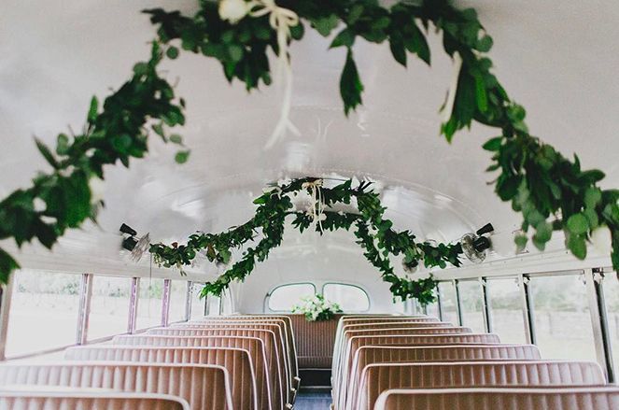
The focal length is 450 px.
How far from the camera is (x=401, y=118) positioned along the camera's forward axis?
2.88 m

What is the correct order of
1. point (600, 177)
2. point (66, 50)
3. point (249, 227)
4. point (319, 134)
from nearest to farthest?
point (600, 177) → point (66, 50) → point (319, 134) → point (249, 227)

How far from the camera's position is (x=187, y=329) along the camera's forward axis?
4.25 metres

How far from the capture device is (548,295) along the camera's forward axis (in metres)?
3.99

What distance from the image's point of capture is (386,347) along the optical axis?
3.03 metres

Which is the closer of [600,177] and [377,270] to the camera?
[600,177]

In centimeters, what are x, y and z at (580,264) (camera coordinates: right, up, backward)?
(199, -44, -328)

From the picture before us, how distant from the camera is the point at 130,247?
15.0ft

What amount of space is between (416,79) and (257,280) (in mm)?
8058

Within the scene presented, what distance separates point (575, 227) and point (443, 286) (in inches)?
248

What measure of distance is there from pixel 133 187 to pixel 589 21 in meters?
3.46

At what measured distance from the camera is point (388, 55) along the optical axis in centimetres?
217

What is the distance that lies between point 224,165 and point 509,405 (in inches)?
122

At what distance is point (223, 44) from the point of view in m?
1.31

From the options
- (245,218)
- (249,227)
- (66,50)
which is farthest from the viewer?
(245,218)

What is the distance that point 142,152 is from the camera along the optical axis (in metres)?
1.35

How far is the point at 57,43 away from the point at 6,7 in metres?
0.29

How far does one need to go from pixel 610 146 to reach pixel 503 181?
1395 mm

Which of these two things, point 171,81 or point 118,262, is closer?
point 171,81

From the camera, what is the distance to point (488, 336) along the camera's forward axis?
3998 mm

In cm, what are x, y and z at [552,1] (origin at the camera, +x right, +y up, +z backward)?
(85, 71, -156)

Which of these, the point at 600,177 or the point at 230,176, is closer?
the point at 600,177

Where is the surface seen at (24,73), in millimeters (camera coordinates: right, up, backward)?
(-1214, 561, -1906)
